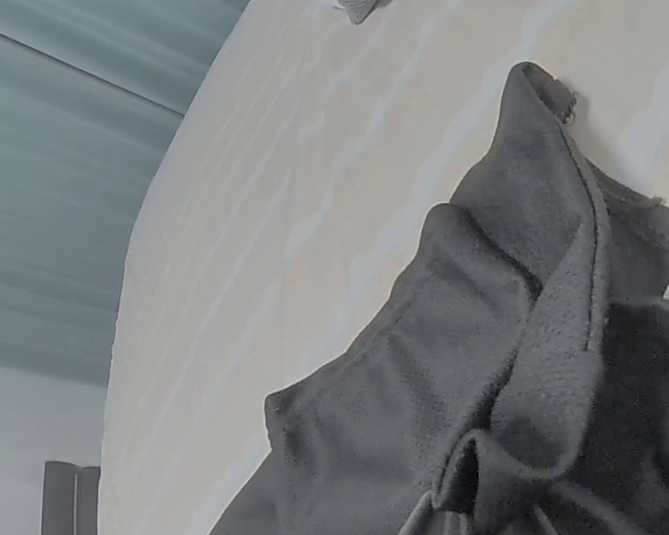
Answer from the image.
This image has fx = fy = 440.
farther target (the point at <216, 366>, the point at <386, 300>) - the point at <216, 366>
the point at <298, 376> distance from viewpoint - 23.9 cm
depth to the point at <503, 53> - 17.1 cm
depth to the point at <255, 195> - 38.7 cm
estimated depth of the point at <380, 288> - 19.8 cm
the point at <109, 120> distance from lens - 149.2 cm
